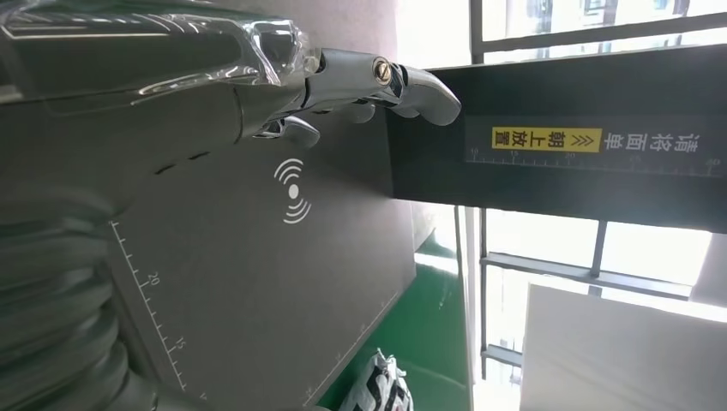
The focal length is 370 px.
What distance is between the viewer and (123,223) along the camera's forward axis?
201mm
